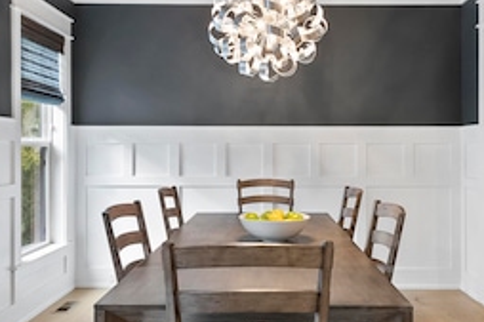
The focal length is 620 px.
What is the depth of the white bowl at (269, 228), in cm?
284.0
